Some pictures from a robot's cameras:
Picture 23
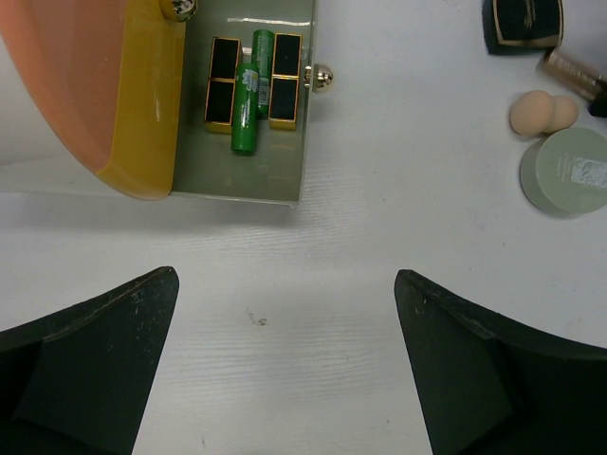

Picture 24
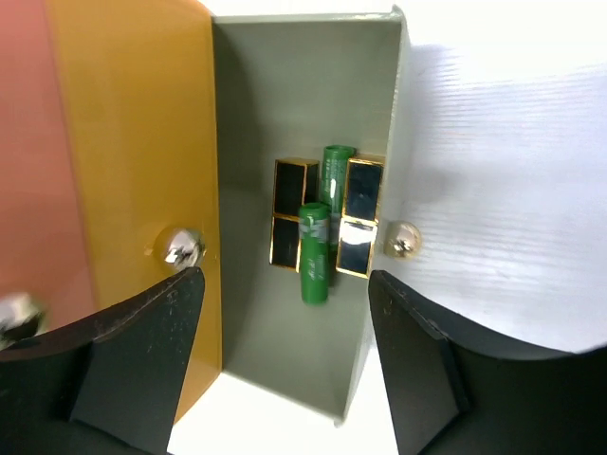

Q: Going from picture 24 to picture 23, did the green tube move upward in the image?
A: yes
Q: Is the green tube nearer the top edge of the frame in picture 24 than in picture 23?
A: no
